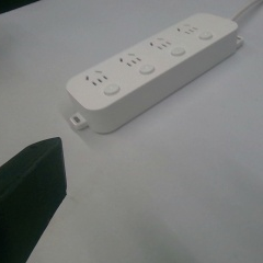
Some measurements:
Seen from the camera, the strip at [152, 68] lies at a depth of 232 millimeters.
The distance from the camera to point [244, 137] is 199 millimeters.
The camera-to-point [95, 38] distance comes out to 371 millimeters.
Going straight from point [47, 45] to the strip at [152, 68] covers 226 millimeters.
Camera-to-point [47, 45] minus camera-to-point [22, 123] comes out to 120 millimeters.
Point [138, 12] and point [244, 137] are 312 millimeters apart.
